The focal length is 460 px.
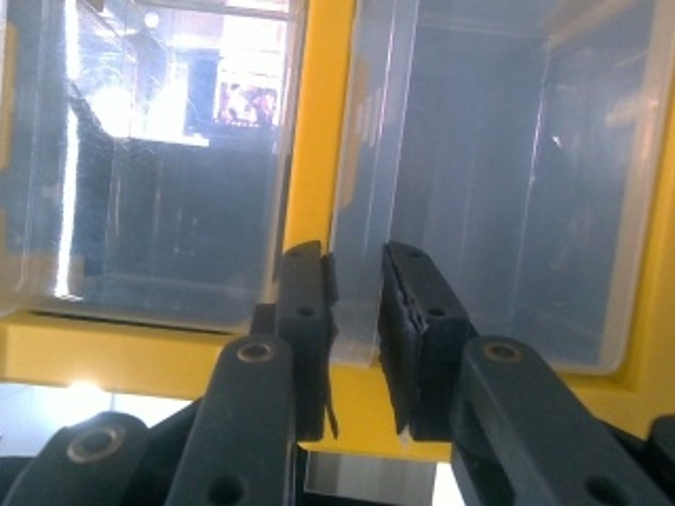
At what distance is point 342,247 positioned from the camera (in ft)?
0.33

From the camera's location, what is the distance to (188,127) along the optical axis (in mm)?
109

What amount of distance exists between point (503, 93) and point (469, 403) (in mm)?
74

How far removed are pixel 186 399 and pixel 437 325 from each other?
62 millimetres

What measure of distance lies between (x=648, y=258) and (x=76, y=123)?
0.15 m

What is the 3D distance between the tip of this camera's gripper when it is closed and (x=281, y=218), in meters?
0.02

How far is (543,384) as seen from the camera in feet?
0.21

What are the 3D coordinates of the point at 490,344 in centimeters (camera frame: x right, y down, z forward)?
(2.4, 1.4, 7.3)

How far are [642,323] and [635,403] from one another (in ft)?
0.09

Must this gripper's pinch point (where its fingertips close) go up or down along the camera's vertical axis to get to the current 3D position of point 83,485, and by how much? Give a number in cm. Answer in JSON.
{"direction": "down", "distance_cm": 1.9}

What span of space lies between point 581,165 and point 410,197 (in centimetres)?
4.1

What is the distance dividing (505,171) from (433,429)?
0.06m

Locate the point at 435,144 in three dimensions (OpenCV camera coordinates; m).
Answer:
(0.023, -0.025, 0.109)

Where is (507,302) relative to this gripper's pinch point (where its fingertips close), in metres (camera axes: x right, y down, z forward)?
(0.040, 0.005, 0.002)

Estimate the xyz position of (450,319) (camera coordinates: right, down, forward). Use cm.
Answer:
(1.8, 1.1, 7.5)

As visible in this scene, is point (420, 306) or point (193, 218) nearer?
point (420, 306)

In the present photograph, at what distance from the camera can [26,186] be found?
10.0 centimetres

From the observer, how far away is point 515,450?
0.05 meters

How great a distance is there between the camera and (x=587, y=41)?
10.9cm

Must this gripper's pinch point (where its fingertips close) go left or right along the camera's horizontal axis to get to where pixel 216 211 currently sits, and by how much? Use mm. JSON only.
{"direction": "left", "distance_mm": 32}

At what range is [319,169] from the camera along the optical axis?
4.38 inches

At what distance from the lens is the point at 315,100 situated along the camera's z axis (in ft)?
0.39

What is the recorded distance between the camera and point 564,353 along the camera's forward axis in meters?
0.11

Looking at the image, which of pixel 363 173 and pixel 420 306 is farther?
pixel 363 173
